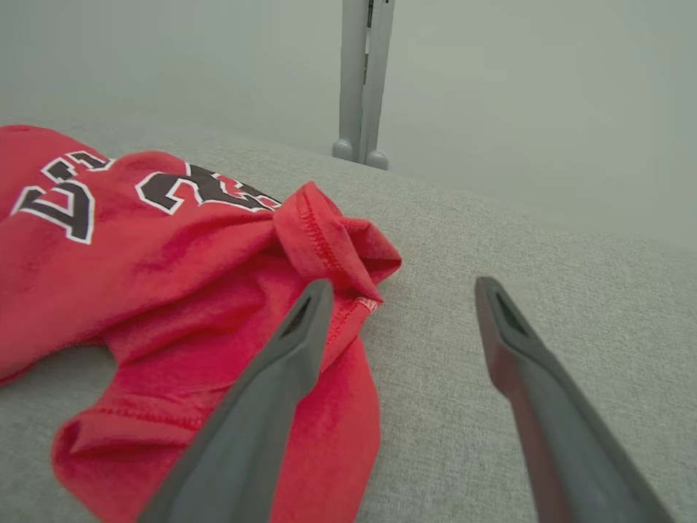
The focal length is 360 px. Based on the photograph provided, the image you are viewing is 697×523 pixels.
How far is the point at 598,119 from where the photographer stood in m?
0.51

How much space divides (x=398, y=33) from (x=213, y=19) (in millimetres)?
321

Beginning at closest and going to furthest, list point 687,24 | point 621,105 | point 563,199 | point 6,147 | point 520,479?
point 520,479 → point 6,147 → point 687,24 → point 621,105 → point 563,199

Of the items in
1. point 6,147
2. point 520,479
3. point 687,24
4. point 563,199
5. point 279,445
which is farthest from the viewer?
point 563,199

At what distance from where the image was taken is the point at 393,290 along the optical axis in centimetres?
23.2

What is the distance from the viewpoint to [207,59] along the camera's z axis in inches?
26.45

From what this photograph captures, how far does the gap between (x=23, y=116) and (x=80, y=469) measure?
0.40 meters

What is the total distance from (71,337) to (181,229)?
0.06 metres

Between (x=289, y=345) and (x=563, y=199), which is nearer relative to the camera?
(x=289, y=345)

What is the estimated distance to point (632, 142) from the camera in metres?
0.51

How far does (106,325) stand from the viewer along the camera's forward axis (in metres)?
0.16

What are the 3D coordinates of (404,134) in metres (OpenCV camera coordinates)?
(0.100, -0.226, 0.627)

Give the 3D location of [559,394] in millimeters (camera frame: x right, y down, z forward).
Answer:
(41, 26, 65)

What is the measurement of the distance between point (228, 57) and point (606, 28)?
603 millimetres

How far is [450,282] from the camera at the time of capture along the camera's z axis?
241mm

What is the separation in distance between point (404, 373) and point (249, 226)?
10.8cm

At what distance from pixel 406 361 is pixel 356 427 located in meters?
0.06

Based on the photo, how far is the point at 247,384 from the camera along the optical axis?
73mm

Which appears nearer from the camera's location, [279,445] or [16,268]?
[279,445]

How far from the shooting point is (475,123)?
576 millimetres

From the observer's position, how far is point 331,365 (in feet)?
0.54

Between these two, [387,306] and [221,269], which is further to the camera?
[387,306]

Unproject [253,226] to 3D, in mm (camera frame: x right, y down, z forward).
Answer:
(-43, -16, 171)
